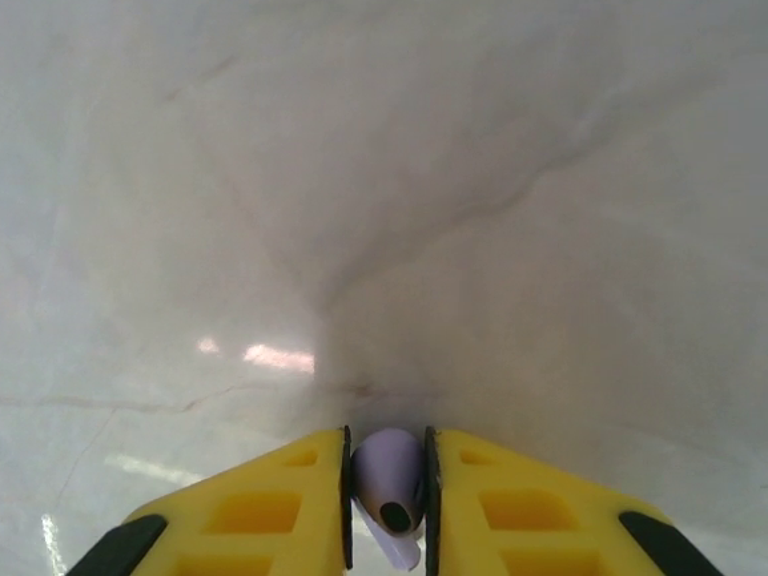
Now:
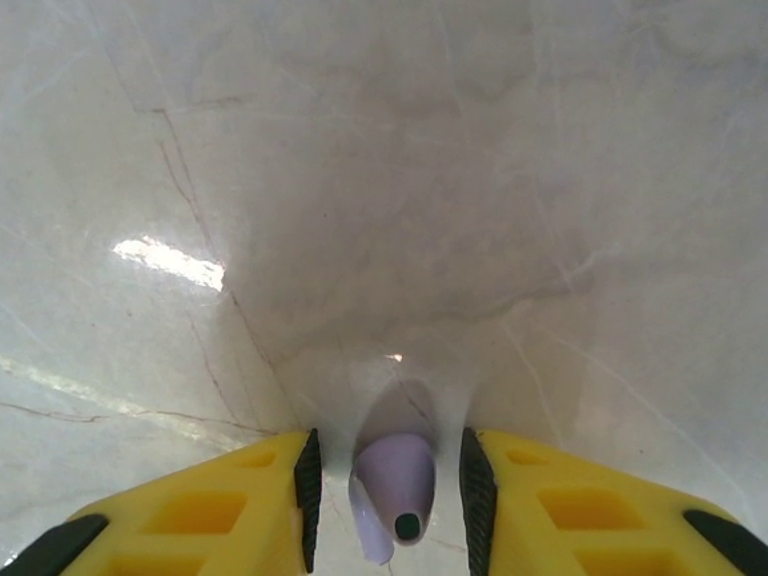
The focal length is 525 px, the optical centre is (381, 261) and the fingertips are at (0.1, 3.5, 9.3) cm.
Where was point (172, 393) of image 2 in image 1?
[246, 364]
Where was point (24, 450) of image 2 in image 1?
[146, 448]
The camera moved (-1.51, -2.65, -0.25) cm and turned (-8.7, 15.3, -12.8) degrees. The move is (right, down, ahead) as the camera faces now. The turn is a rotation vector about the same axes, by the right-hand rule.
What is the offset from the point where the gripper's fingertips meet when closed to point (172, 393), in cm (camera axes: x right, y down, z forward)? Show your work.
In image 1: (246, 364)
Lens distortion: small
Corrected for the turn = (246, 364) rotated by (8.7, -15.3, 12.8) degrees = (72, 238)
Parallax in y = 238 - 393 = -155 px
Pixels from centre = 238 - 261 = -23 px
Depth = (focal length * move down - pixels from centre * move ahead) / parallax = (525 * (-2.65) - (-23) * (-0.25)) / (-155) = (-1391.25 - 5.75) / (-155) = -1397 / (-155) = 9.0 cm
Right of the camera = (x - centre x) * depth / focal length = (172 - 381) * 9.0 / 525 = -3.6 cm
Down from the camera = (y - centre y) * depth / focal length = (393 - 261) * 9.0 / 525 = 2.3 cm
Offset = (right, down, depth) - fingertips = (-3.6, 2.3, 9.0) - (0.1, 3.5, 9.3) = (-3.7, -1.2, -0.3) cm
If I closed now, would that point be between the fingertips? maybe
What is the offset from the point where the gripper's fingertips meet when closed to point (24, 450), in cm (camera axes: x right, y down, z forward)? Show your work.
In image 1: (146, 448)
Lens distortion: small
Corrected for the turn = (146, 448) rotated by (8.7, -15.3, 12.8) degrees = (-71, 307)
Parallax in y = 307 - 450 = -143 px
Pixels from centre = 307 - 261 = 46 px
Depth = (focal length * move down - pixels from centre * move ahead) / parallax = (525 * (-2.65) - 46 * (-0.25)) / (-143) = (-1391.25 - (-11.5)) / (-143) = -1379.75 / (-143) = 9.6 cm
Right of the camera = (x - centre x) * depth / focal length = (24 - 381) * 9.6 / 525 = -6.5 cm
Down from the camera = (y - centre y) * depth / focal length = (450 - 261) * 9.6 / 525 = 3.5 cm
Offset = (right, down, depth) - fingertips = (-6.5, 3.5, 9.6) - (0.1, 3.5, 9.3) = (-6.6, 0.0, 0.3) cm
If I closed now, would that point be between the fingertips? no
